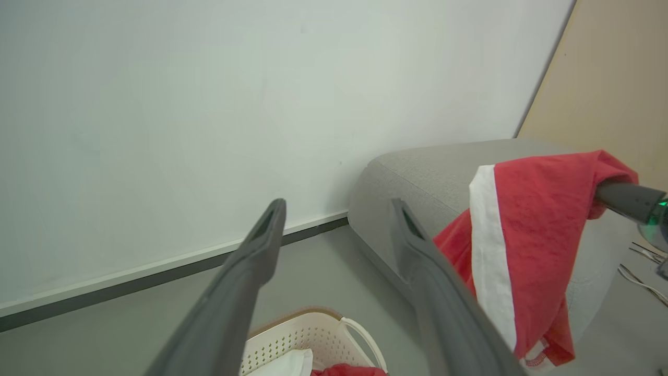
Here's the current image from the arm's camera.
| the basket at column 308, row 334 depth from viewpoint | 520 millimeters. |
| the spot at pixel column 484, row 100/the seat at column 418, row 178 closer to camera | The seat at column 418, row 178. |
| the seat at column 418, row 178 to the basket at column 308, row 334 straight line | 446 millimeters. |
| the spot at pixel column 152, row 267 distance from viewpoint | 604 millimeters. |
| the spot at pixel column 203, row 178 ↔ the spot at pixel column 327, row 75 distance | 408 millimeters. |
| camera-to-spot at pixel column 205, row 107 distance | 530 millimeters. |
